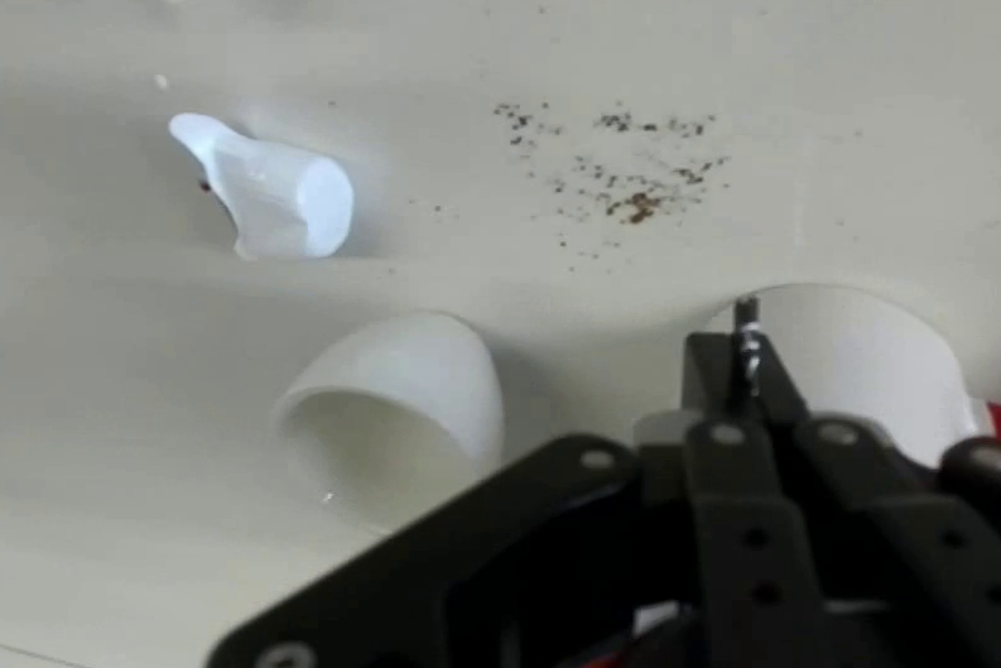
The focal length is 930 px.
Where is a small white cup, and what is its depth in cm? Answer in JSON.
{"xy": [367, 441], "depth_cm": 26.5}
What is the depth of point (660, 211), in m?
0.23
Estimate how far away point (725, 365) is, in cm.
15.3
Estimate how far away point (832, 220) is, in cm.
21.8
